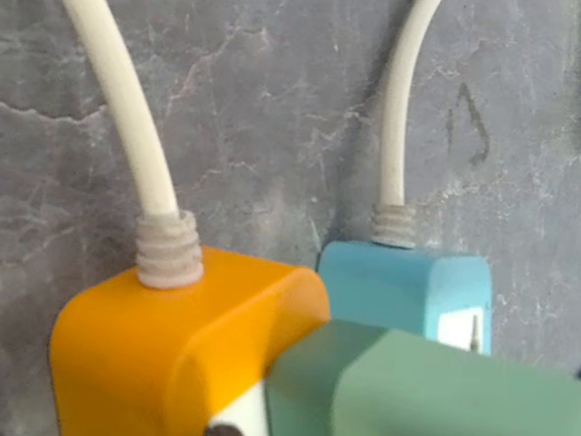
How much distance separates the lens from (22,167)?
103 millimetres

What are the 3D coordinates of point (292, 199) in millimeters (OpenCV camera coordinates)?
(-1, -5, 180)

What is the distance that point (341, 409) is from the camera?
0.108 metres

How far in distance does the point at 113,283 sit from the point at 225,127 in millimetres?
52

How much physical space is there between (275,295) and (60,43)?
6.0 cm

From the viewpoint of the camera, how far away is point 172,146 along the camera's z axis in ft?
0.450

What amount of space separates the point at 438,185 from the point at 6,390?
0.200 meters

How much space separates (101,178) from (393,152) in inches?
4.48

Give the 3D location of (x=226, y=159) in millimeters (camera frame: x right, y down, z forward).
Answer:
(-16, -14, 154)

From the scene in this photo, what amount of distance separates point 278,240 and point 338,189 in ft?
0.115

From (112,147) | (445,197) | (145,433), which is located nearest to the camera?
(145,433)

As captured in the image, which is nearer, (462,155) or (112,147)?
(112,147)

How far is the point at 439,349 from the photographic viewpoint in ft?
0.386

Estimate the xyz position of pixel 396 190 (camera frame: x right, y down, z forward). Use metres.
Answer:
(0.030, -0.009, 0.207)

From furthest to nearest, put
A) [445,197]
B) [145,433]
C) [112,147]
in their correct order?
[445,197]
[112,147]
[145,433]

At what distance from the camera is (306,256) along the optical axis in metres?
0.188

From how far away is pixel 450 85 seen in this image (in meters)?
0.275

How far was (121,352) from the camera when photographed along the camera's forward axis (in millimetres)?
102

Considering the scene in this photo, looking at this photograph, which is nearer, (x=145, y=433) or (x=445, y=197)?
(x=145, y=433)

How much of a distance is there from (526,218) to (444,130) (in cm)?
11.3

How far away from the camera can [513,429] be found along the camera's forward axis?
10.0 centimetres

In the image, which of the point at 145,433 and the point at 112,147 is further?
the point at 112,147

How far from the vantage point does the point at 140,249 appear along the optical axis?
0.117 m
